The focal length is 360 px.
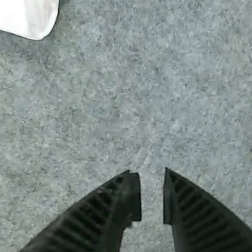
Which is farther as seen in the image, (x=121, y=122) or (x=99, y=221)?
(x=121, y=122)

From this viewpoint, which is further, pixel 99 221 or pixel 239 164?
pixel 239 164

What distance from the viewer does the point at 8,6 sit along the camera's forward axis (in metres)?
0.25

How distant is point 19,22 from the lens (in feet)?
0.84

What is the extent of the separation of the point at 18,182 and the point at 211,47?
176mm

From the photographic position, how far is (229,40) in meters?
0.27

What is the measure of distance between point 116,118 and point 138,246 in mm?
108

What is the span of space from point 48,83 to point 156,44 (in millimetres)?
83

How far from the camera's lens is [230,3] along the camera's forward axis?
266 mm

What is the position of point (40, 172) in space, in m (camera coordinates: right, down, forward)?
(-0.063, 0.034, 0.277)

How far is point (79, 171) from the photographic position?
11.01 inches

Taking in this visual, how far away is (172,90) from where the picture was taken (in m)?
0.27

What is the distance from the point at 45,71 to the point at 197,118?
0.387 feet

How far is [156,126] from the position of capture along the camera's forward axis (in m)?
0.28

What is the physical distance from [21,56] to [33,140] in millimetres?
60

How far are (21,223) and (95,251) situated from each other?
0.676 ft

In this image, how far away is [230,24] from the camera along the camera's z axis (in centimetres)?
26.9

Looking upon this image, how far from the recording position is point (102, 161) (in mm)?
280

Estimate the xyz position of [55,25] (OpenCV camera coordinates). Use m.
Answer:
(-0.049, -0.070, 0.259)

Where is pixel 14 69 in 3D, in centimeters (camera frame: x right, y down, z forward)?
(-7.7, -3.9, 26.2)
